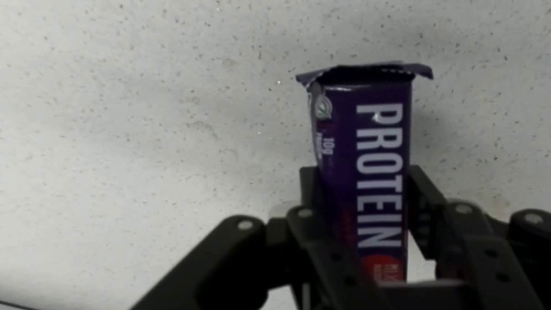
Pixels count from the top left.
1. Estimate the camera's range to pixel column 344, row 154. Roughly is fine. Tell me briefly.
About 0.15 meters from the camera.
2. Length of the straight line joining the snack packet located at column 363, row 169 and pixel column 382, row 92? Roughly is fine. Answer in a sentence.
They're about 0.03 meters apart.
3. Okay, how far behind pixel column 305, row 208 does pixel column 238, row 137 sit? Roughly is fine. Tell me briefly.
0.20 meters, approximately.
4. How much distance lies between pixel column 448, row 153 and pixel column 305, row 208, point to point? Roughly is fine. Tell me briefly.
~0.22 meters
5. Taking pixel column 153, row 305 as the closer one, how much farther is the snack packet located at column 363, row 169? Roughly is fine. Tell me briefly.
About 0.06 meters.
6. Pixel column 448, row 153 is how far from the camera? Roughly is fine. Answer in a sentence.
The camera is 0.31 meters from pixel column 448, row 153.
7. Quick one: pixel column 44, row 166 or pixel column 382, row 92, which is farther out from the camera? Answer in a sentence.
That's pixel column 44, row 166.
